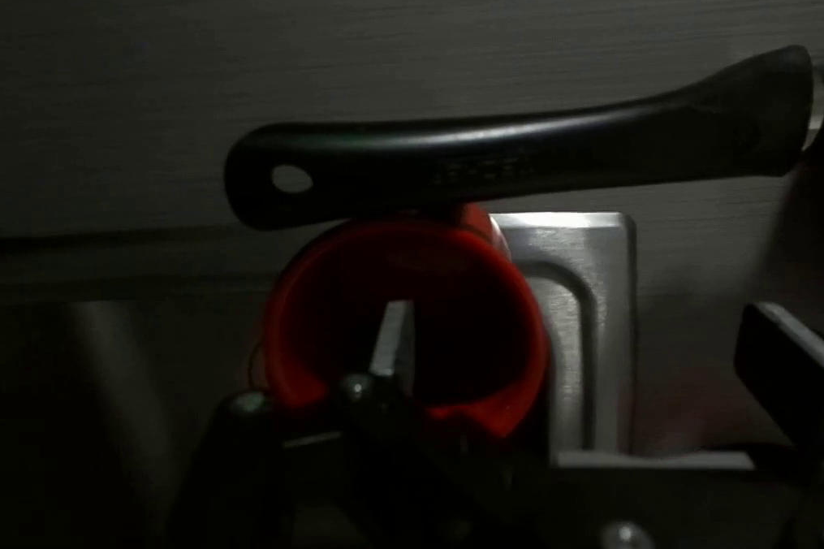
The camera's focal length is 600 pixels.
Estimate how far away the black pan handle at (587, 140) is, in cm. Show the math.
True size ~ 18.4 cm
Endpoints: (226, 196), (823, 105)
Apparent size = sqrt((823 - 226)**2 + (196 - 105)**2) = 604 px
Depth = focal length * true size / apparent size = 600 * 18.4 / 604 = 18.3 cm
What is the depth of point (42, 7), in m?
0.231
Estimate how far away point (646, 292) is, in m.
0.277
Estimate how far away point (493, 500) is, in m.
0.080
